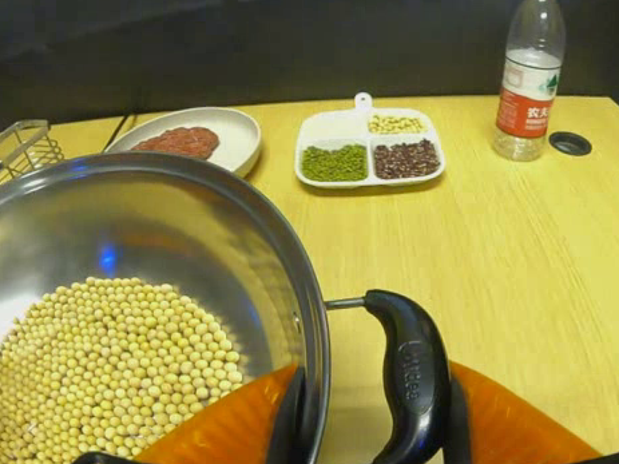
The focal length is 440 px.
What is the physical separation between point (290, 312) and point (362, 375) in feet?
0.464

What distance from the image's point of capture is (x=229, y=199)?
19.5cm

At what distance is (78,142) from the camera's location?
57.4 centimetres

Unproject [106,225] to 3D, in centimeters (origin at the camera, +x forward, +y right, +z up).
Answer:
(24.7, -12.7, 0.2)

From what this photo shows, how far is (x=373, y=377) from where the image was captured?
0.876 ft

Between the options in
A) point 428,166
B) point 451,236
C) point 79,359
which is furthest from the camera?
point 428,166

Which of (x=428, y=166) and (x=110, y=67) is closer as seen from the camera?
(x=428, y=166)

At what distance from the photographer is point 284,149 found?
1.633 feet

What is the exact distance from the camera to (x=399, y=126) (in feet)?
1.581

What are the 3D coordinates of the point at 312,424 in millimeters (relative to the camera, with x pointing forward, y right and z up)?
(116, -1, -65)

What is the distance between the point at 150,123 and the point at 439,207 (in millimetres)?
381

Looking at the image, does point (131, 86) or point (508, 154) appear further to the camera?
point (131, 86)

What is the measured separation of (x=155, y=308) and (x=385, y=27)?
0.467 meters

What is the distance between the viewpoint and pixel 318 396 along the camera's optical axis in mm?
123

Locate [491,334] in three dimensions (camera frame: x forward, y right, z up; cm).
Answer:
(27.7, 12.6, -8.6)

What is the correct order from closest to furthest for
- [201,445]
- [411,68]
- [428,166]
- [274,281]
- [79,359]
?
[201,445] → [274,281] → [79,359] → [428,166] → [411,68]

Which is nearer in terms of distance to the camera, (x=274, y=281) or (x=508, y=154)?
(x=274, y=281)

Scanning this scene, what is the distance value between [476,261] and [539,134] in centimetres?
19.3

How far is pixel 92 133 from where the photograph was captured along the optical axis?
59.0 cm

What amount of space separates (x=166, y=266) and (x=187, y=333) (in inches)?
1.94

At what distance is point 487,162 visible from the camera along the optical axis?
0.430 metres

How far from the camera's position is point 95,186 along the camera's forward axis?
23.9 cm

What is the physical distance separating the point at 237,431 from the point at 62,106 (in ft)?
2.343
